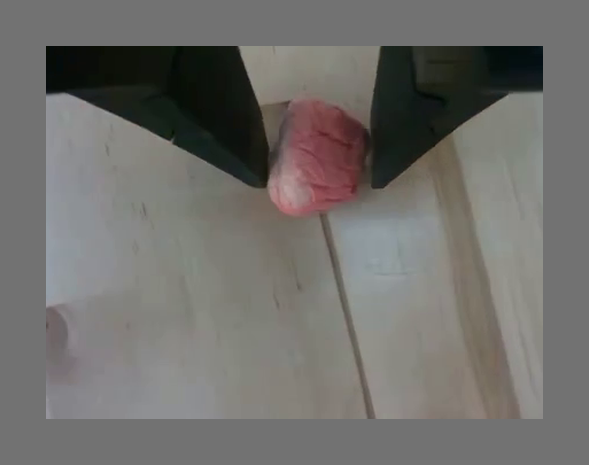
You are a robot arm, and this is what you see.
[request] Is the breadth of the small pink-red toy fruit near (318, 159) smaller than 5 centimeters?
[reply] Yes
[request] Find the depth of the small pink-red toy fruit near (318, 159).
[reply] 9.7 centimeters
